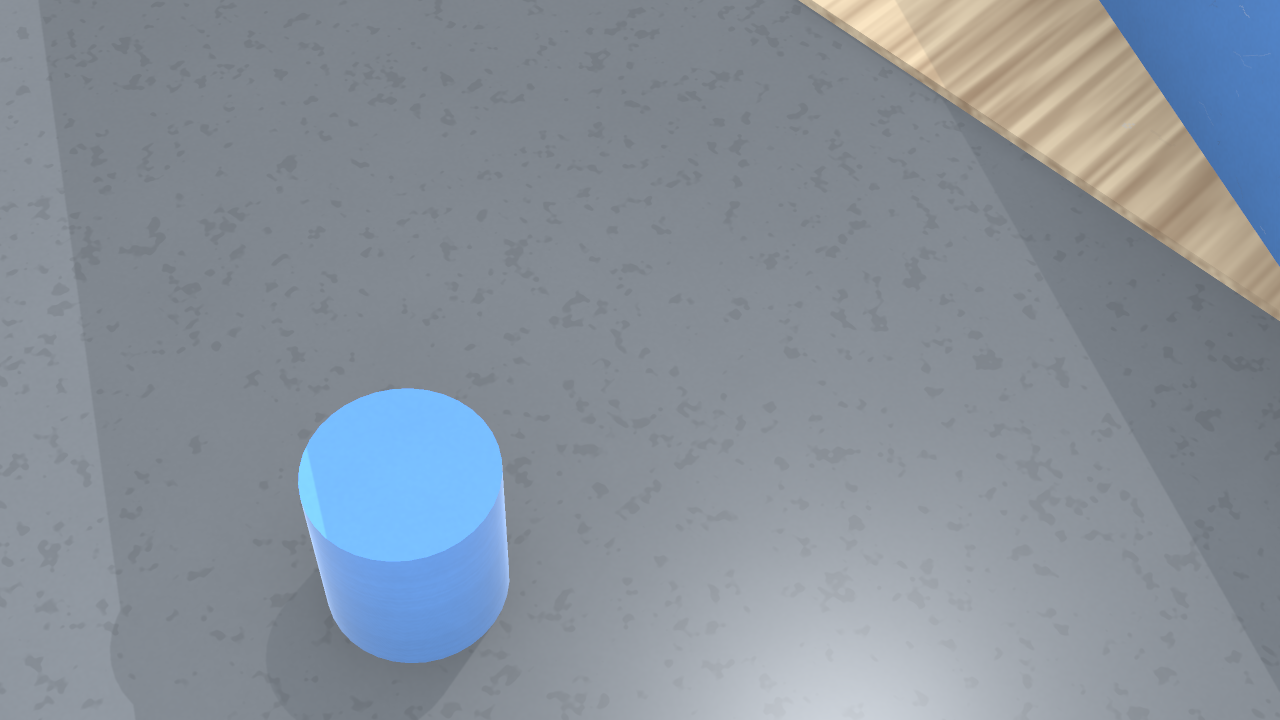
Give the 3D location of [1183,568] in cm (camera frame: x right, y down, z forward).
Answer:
(7.4, 2.8, 22.0)

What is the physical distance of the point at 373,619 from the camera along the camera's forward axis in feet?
0.66

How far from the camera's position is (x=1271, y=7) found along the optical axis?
0.24 meters

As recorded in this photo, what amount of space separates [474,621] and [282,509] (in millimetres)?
34

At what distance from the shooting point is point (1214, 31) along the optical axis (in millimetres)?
253

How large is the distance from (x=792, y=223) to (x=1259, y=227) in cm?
7.3

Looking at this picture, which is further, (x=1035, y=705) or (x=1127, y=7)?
(x=1127, y=7)

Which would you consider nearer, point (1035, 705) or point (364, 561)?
point (364, 561)

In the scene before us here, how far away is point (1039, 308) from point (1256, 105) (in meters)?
0.04

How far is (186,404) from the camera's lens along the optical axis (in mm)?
230

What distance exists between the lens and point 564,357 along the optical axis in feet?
0.78

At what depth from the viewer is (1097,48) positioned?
27.7 centimetres

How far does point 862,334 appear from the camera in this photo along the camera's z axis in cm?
24.2

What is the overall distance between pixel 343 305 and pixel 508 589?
54mm

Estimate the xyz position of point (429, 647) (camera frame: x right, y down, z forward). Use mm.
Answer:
(-27, 36, 205)

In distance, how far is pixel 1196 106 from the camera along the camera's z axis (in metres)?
0.26

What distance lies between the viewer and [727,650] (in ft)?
0.69

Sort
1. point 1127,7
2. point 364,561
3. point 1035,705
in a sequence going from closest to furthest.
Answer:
point 364,561 < point 1035,705 < point 1127,7

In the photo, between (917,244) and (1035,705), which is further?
(917,244)

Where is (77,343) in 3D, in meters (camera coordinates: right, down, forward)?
(-0.082, -0.002, 0.236)

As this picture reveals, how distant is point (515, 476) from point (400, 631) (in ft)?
0.11

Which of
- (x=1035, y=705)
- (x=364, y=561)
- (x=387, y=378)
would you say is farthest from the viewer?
(x=387, y=378)
